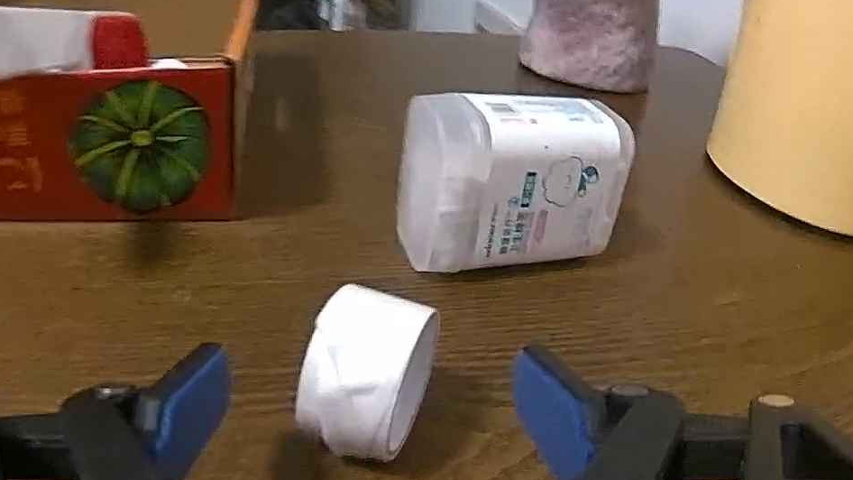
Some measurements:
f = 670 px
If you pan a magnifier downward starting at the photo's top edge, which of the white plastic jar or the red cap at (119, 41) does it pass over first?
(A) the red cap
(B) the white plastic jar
A
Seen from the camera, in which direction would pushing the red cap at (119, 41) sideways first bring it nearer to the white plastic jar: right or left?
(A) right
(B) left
A
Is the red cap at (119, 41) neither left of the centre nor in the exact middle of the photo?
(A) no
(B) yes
A
